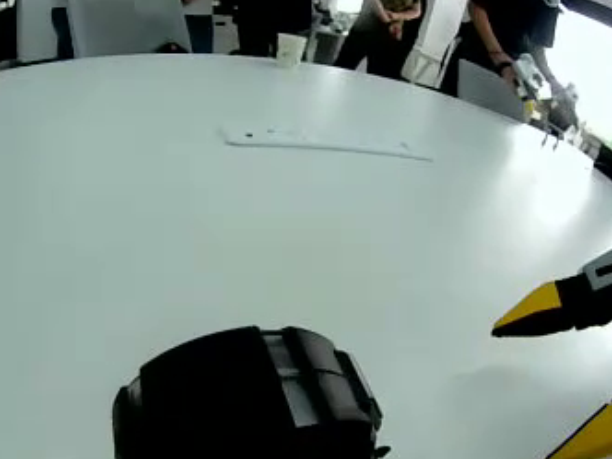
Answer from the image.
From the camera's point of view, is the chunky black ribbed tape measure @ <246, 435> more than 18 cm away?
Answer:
No.
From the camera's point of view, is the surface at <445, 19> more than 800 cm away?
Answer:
No.
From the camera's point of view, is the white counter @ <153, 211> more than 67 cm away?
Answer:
No.
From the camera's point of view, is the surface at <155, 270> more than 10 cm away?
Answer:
Yes.
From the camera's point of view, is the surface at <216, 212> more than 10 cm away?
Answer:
Yes.
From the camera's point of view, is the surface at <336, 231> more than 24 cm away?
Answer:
Yes.
